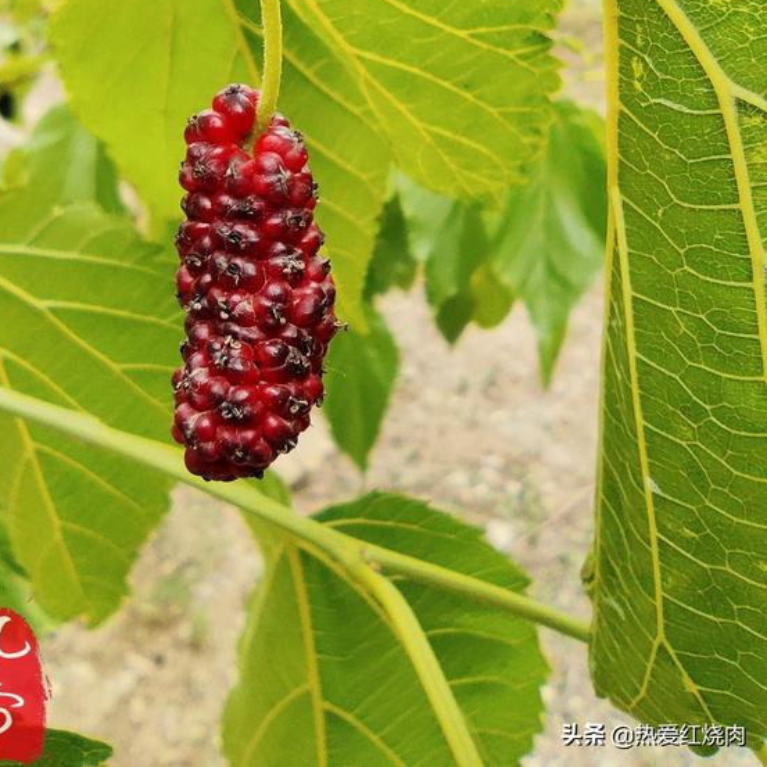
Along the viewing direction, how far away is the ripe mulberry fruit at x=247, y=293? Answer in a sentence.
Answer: The ripe mulberry fruit at x=247, y=293 has a depth from the camera of 125mm.
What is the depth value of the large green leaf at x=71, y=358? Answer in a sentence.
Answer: The large green leaf at x=71, y=358 appears at a camera distance of 203mm.
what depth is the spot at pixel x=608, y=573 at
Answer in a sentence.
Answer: The image puts the spot at pixel x=608, y=573 at a depth of 161mm.
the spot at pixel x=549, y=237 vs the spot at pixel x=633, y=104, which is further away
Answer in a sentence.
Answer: From the camera's viewpoint, the farther of the spot at pixel x=549, y=237 and the spot at pixel x=633, y=104 is the spot at pixel x=549, y=237.
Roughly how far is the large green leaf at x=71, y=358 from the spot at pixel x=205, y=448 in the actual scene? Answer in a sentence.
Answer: The real-world distance between the large green leaf at x=71, y=358 and the spot at pixel x=205, y=448 is approximately 85mm.
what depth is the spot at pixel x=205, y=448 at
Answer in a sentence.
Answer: The estimated depth of the spot at pixel x=205, y=448 from the camera is 121mm.
